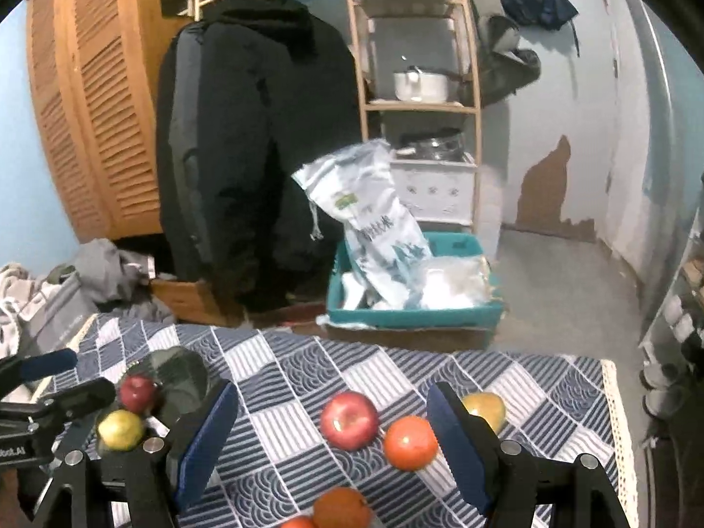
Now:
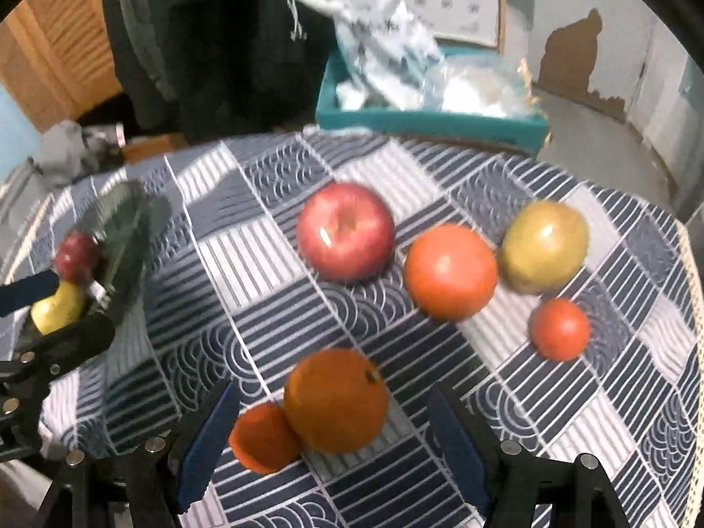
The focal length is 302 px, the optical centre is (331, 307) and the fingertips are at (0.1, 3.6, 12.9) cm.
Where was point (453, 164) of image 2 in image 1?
[421, 365]
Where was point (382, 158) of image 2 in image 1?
[373, 362]
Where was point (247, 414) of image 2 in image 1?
[286, 522]
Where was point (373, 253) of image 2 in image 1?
[365, 435]
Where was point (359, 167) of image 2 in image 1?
[358, 370]
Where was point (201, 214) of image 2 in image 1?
[250, 392]
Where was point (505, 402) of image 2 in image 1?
[446, 515]
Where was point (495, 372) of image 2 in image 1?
[439, 498]
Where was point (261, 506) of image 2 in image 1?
out of view
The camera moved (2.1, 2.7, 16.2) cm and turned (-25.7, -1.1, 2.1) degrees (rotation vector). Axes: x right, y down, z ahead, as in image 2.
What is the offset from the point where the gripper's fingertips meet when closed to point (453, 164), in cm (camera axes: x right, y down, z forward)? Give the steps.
Same point in image 1: (421, 365)
Lens distortion: too large to triangulate
Estimated depth ≈ 24.7 cm
Right of the camera ≈ 11.6 cm
Down from the camera ≈ -13.6 cm
Offset = (right, down, depth) - fingertips = (11.6, -13.6, 24.7) - (0.1, 3.6, 12.9) = (11.5, -17.2, 11.8) cm
Between the fingers? no
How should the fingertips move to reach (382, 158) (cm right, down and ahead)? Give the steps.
Same point in image 1: (373, 362)
Lens distortion: too large to triangulate
Estimated depth ≈ 26.4 cm
Right of the camera ≈ 4.9 cm
Down from the camera ≈ -14.5 cm
Offset = (right, down, depth) - fingertips = (4.9, -14.5, 26.4) - (0.1, 3.6, 12.9) = (4.8, -18.1, 13.5) cm
Between the fingers? no
